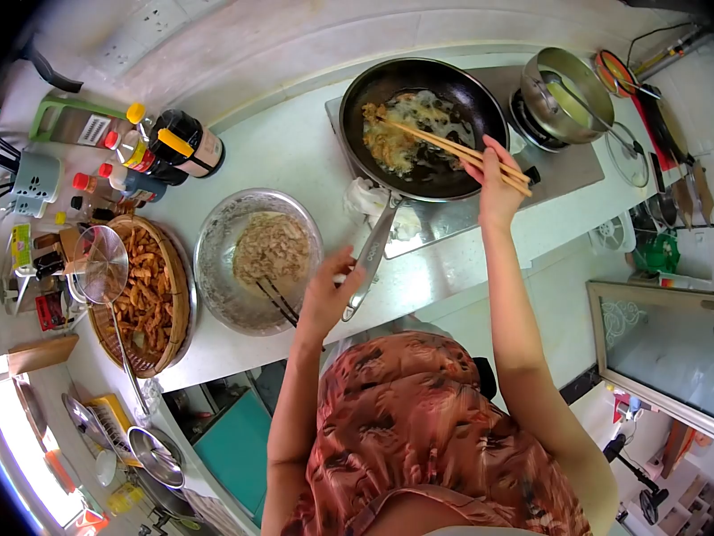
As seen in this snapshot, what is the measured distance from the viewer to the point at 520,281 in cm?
32.5

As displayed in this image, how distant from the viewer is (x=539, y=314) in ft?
4.115

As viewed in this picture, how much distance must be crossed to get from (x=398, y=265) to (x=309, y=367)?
311 millimetres

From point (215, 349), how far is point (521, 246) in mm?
768

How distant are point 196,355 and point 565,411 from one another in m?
0.762

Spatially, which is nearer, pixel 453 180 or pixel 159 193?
pixel 453 180

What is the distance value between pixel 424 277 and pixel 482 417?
14.03 inches

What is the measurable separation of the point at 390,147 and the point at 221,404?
3.919 ft

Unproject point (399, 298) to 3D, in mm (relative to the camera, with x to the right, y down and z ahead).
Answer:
(90, 64, 570)

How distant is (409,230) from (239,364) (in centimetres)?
49.8

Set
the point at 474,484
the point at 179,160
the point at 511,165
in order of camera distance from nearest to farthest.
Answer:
the point at 474,484
the point at 511,165
the point at 179,160

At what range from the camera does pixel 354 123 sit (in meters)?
0.467

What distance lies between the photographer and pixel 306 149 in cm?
56.8

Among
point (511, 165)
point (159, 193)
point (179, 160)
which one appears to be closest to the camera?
point (511, 165)

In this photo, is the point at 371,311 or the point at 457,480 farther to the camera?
the point at 371,311

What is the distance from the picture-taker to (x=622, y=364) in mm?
969

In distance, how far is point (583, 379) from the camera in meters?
1.221

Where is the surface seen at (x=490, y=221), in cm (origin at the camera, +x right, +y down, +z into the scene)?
(17.3, -6.2, 32.4)

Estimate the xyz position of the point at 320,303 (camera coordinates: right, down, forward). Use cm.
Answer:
(-4.5, 4.3, 33.3)

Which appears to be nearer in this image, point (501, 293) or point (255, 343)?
point (501, 293)

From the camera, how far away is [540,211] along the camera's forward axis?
533mm

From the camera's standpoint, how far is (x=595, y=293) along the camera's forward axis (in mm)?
1146

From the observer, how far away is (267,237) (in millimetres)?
541
